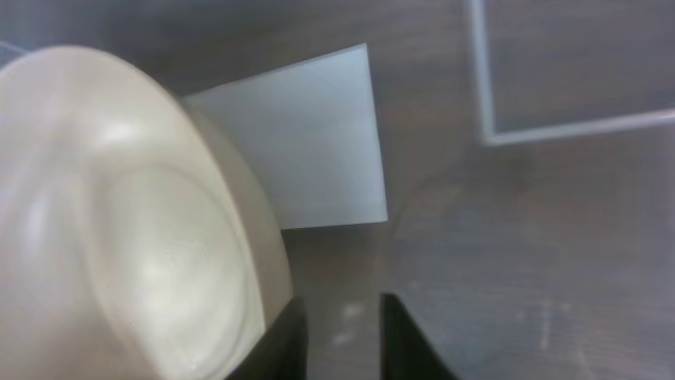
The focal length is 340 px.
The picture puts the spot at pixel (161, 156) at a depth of 0.179m.
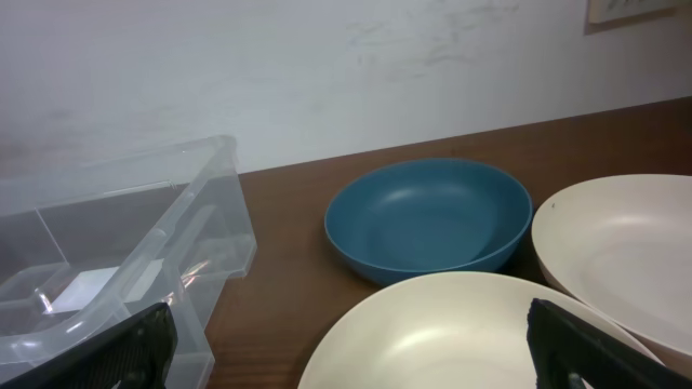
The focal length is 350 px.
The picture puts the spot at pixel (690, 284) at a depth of 0.266m.
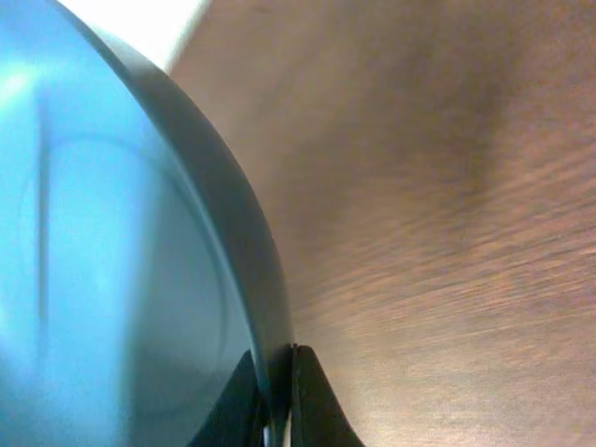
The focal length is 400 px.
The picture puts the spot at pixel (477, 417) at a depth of 0.176m.
